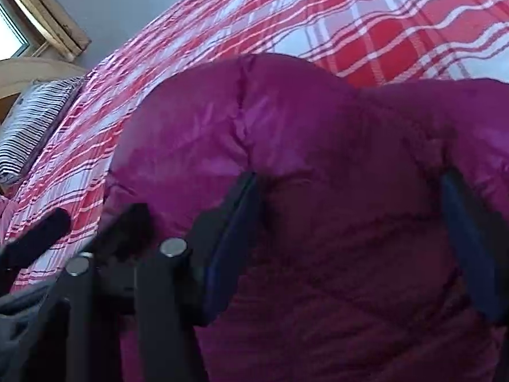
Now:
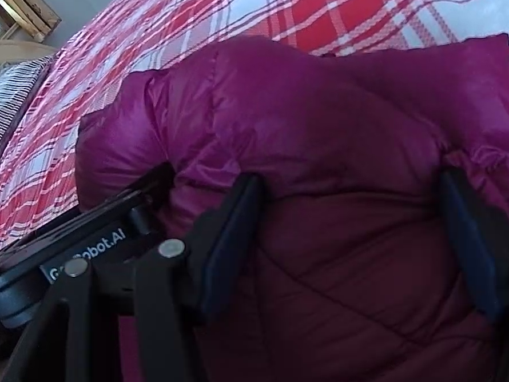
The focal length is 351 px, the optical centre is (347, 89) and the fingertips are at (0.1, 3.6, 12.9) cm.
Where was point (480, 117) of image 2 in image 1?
[486, 141]
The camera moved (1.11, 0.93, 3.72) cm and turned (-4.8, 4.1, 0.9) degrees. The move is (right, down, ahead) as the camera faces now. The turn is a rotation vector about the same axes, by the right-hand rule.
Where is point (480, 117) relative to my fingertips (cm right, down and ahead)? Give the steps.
Same point in image 1: (486, 141)
Lens distortion: too large to triangulate
Depth ≈ 11.2 cm
Right of the camera ≈ 4.5 cm
Down from the camera ≈ 0.9 cm
Offset = (right, down, depth) - fingertips = (4.5, 0.9, 11.2) - (0.1, 3.6, 12.9) = (4.4, -2.7, -1.7) cm
Would the fingertips close on that exact spot? no
